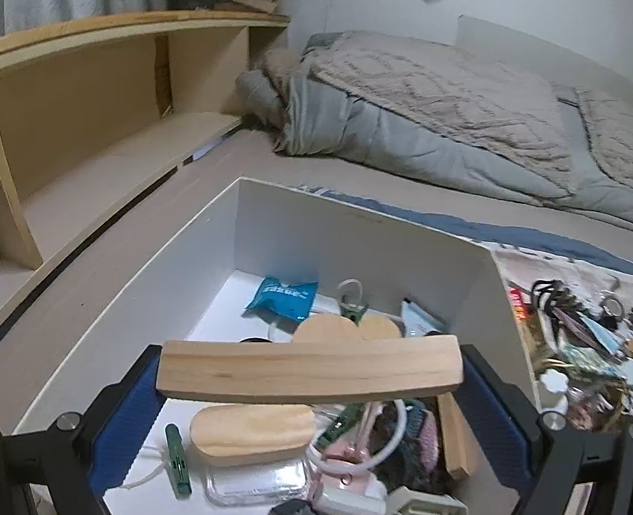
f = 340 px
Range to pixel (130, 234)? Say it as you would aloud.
Forty-four centimetres.

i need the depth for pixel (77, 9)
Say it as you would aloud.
Forty-six centimetres.

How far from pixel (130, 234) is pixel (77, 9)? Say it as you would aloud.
Fifty-six centimetres.

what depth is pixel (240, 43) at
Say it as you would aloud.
Seventy-four centimetres.

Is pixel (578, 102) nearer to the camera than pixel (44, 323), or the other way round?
Pixel (44, 323).

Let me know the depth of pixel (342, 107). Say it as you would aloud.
Sixty-seven centimetres.

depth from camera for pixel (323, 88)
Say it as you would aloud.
Sixty-six centimetres.

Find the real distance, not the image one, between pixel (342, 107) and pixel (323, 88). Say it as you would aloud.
Six centimetres.

